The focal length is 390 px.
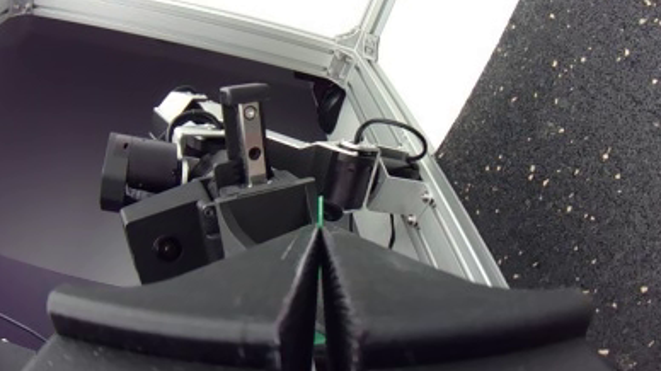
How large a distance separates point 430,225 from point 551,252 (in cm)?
16.6

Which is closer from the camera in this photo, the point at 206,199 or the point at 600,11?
the point at 206,199

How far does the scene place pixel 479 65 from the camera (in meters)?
0.444

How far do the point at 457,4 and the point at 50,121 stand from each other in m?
1.854

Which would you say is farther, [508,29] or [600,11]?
[508,29]

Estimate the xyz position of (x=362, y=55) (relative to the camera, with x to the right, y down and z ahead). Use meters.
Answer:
(0.063, -0.255, 0.731)

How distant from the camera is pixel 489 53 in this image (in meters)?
0.425

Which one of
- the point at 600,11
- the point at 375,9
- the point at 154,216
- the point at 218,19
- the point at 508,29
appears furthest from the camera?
the point at 375,9

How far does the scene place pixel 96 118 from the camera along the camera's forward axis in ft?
5.530

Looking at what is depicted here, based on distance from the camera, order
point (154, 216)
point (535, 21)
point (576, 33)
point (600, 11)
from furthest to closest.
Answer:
1. point (535, 21)
2. point (576, 33)
3. point (600, 11)
4. point (154, 216)

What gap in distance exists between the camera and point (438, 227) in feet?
1.439

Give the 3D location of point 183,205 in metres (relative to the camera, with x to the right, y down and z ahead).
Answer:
(-0.077, 0.012, 0.195)

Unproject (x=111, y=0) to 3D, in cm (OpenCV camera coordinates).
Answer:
(-41.4, -33.3, 58.1)

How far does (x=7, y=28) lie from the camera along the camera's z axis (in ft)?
5.855

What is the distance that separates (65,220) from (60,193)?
14.3 cm

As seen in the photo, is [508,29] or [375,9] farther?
[375,9]

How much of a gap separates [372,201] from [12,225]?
1.394m

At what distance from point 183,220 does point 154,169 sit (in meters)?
0.113

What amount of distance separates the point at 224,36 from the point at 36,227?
3.676 ft

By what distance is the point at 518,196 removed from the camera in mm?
357

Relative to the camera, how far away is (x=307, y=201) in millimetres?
185

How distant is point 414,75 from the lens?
1.964 feet

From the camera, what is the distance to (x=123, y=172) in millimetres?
278
